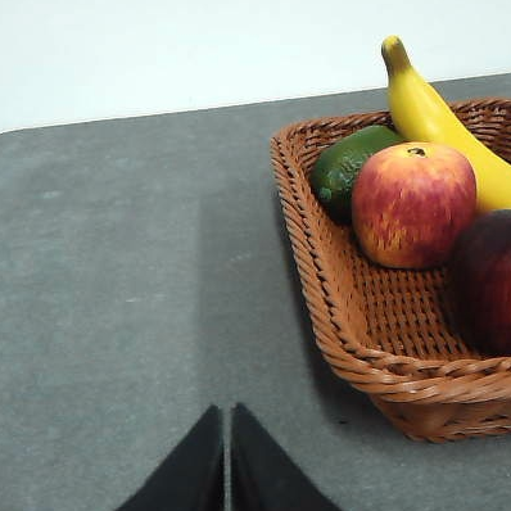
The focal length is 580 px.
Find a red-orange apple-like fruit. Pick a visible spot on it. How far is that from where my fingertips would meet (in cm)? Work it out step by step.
Where the fingertips would meet: at (232, 422), depth ≈ 12.3 cm
Red-orange apple-like fruit: at (414, 194), depth ≈ 31.4 cm
Forward = object depth - fingertip depth = 31.4 - 12.3 = 19.1 cm
Right of the fingertips ≈ 9.9 cm
Down from the fingertips ≈ -7.7 cm
Straight-line distance = √(forward² + right² + down²) = √(19.1² + 9.9² + (-7.7)²) = 22.8 cm
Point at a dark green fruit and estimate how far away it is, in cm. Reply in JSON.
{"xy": [337, 168], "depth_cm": 38.1}
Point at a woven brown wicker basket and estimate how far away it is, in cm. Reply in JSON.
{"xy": [381, 320], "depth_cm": 31.5}
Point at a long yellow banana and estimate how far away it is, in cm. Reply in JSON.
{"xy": [421, 114], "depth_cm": 39.2}
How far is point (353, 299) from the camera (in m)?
0.324
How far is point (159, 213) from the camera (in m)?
0.479
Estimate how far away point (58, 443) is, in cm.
27.9
